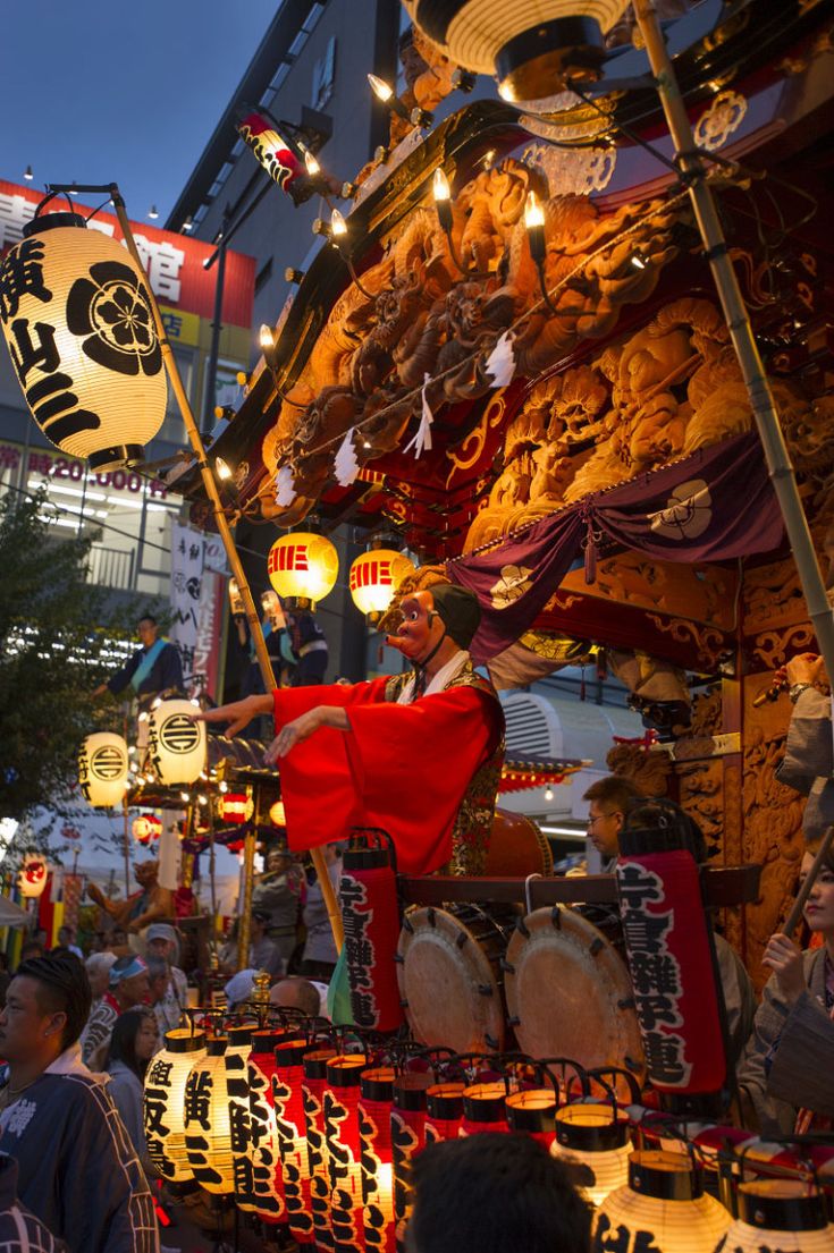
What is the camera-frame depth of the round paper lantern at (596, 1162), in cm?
231.8
